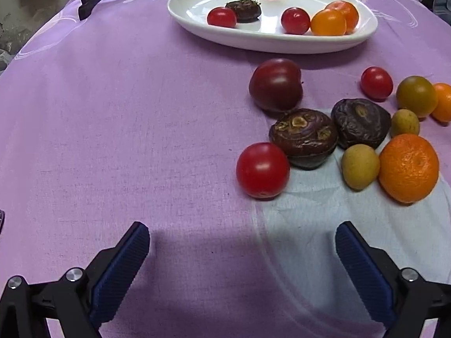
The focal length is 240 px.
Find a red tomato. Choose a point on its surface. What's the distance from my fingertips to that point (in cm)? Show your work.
Where the fingertips would meet: pixel (241, 222), depth ~ 13.1 cm
Red tomato: pixel (263, 170), depth ~ 12.5 cm
Forward = object depth - fingertip depth = 12.5 - 13.1 = -0.6 cm
Right of the fingertips ~ 1.2 cm
Down from the fingertips ~ -2.9 cm
Straight-line distance = sqrt(forward**2 + right**2 + down**2) = sqrt((-0.6)**2 + 1.2**2 + (-2.9)**2) = 3.2 cm
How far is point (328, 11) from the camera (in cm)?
20.7
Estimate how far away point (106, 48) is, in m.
0.237
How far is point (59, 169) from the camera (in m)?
0.148
